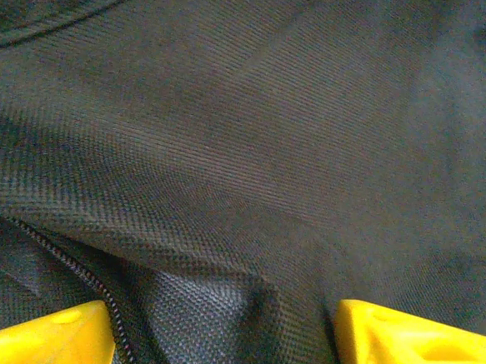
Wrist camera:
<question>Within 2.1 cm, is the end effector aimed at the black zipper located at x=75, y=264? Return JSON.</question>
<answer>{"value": false}</answer>
